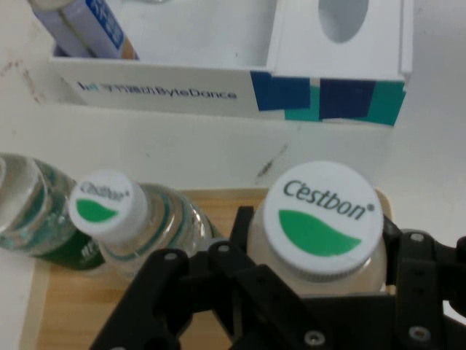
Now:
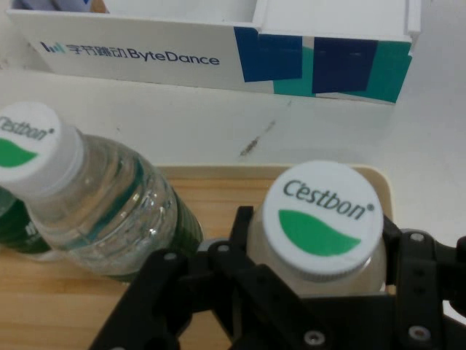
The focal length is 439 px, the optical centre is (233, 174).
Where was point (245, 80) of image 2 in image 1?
[259, 109]
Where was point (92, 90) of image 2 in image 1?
[123, 121]
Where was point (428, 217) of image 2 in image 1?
[425, 229]
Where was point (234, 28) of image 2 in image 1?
[250, 72]
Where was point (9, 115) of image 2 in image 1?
[92, 181]
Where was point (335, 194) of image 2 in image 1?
moved
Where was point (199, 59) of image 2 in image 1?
[219, 94]
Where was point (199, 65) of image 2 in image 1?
[219, 99]
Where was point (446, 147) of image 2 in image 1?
[440, 165]
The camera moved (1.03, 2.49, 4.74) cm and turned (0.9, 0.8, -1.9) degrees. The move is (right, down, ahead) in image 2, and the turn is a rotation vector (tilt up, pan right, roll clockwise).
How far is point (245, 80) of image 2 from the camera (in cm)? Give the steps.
Match in image 1: (259, 109)
Lens distortion: small
Corrected for the turn = (259, 109) rotated by (-0.9, -0.8, 1.9) degrees = (255, 117)
Parallax in y = 117 − 80 = 37 px
Pixels from centre = 117 − 174 = -57 px
Depth = (focal length × move down − pixels from centre × move ahead) / parallax = (439 × 2.49 − (-57) × 4.74) / 37 = (1093.11 − (-270.18)) / 37 = 1363.29 / 37 = 36.8 cm
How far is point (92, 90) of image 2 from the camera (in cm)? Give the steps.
Match in image 1: (123, 121)
Lens distortion: small
Corrected for the turn = (123, 121) rotated by (-0.9, -0.8, 1.9) degrees = (118, 124)
Parallax in y = 124 − 90 = 34 px
Pixels from centre = 124 − 174 = -50 px
Depth = (focal length × move down − pixels from centre × move ahead) / parallax = (439 × 2.49 − (-50) × 4.74) / 34 = (1093.11 − (-237)) / 34 = 1330.11 / 34 = 39.1 cm
